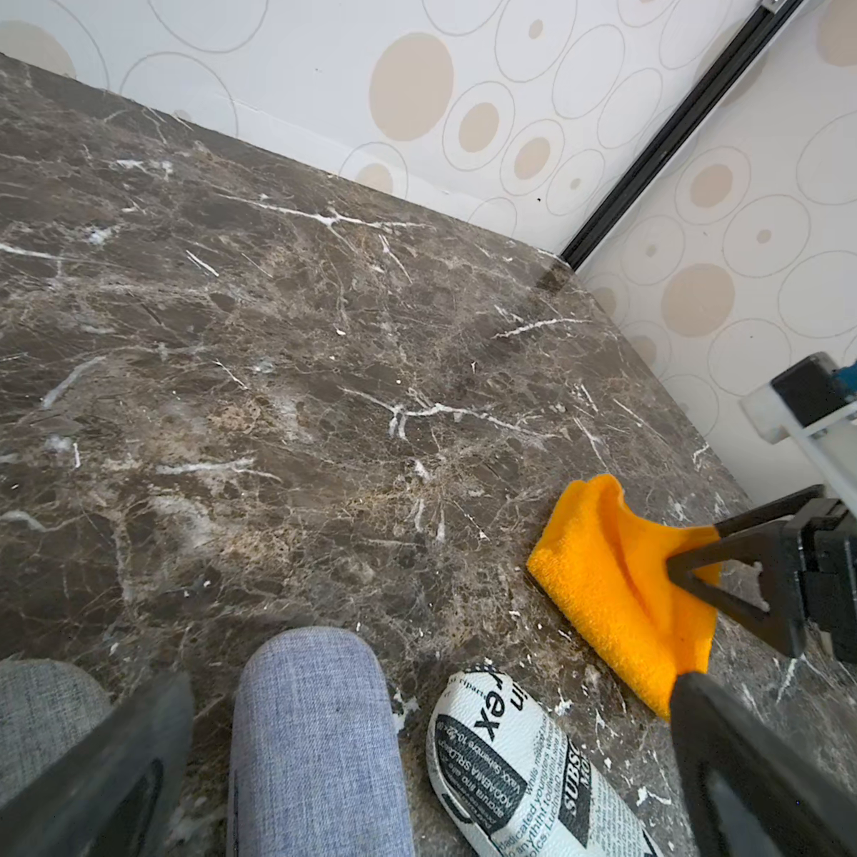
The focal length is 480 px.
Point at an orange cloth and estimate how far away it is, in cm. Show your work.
Pixel: (596, 563)
Edges: (537, 545), (713, 635)
Span in the image = √((713 - 537)² + (635 - 545)²) = 198 px
Physical span ≈ 12.4 cm
Depth = focal length × physical span / span in the image = 480 × 12.4 / 198 = 30.1 cm
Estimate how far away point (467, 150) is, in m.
0.634
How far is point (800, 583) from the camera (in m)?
0.257
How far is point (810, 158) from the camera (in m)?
0.630
